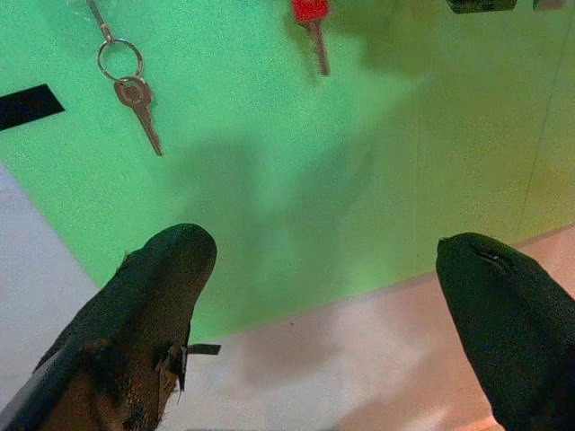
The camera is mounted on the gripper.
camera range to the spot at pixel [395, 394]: 20.2 inches
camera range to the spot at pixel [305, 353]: 15.9 inches
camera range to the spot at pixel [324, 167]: 10.5 inches
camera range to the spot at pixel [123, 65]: 8.0 inches
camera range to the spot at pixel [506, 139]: 11.2 inches
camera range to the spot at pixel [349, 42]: 8.5 inches
